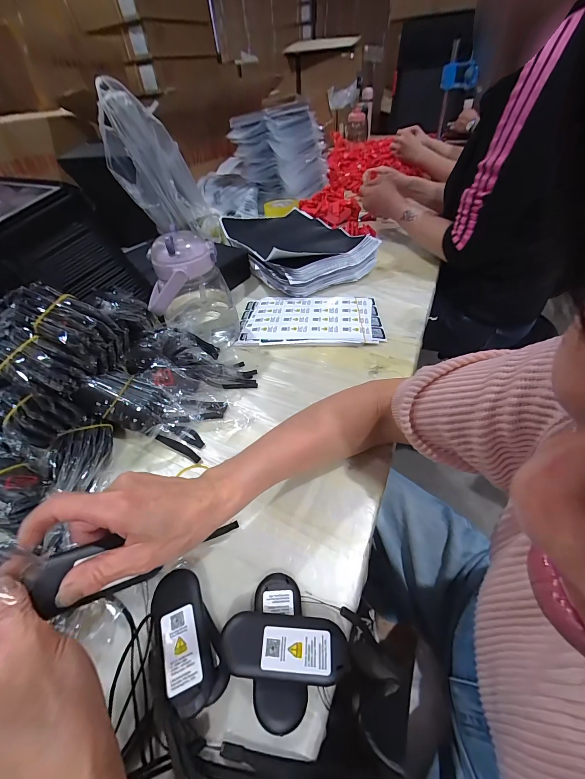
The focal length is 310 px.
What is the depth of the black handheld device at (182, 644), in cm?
24.6
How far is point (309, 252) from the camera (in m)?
0.701
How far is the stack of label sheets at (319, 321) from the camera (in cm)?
57.3
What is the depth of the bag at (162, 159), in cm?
70.0
